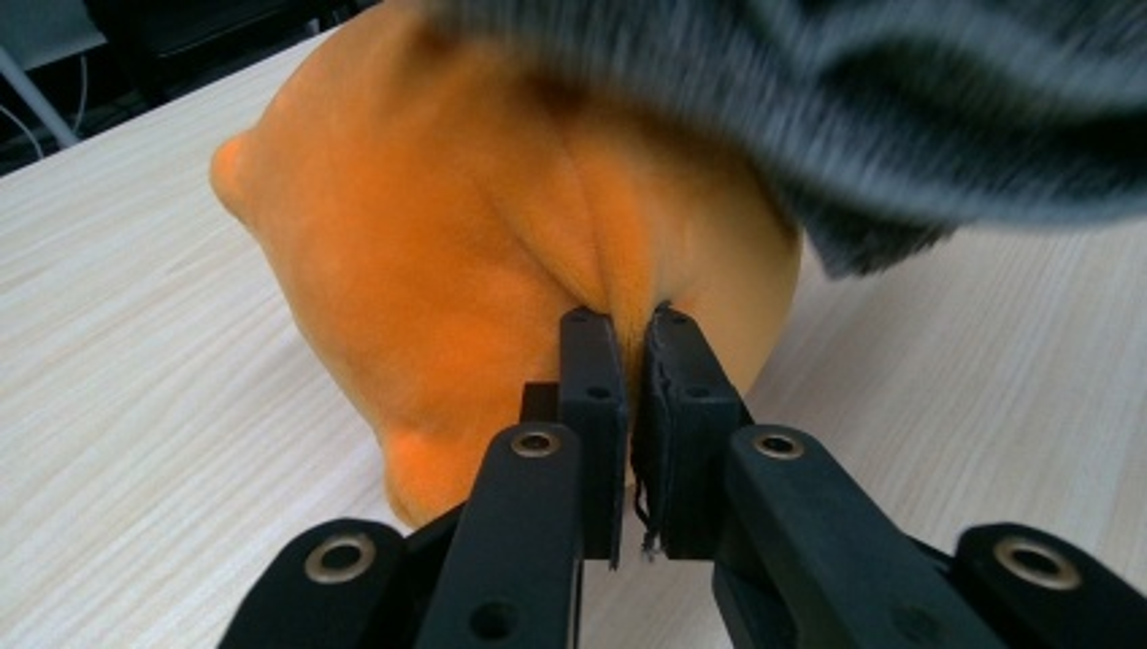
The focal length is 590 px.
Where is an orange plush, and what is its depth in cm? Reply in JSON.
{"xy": [463, 198], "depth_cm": 10.4}
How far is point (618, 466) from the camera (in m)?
0.078
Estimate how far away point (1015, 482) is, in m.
0.162
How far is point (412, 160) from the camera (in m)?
0.111
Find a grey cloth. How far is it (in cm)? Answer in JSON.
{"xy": [883, 131], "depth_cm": 9.4}
